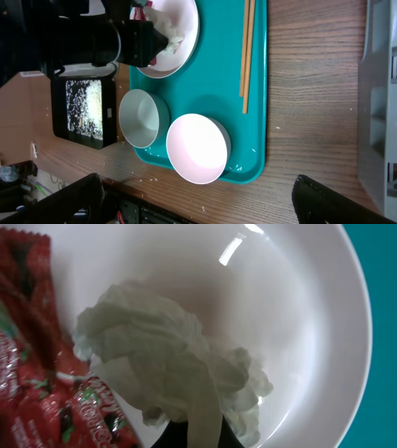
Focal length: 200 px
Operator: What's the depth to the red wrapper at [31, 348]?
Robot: around 8.3 cm
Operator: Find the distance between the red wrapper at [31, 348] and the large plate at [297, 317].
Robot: around 11.8 cm
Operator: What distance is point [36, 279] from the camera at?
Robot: around 8.5 cm
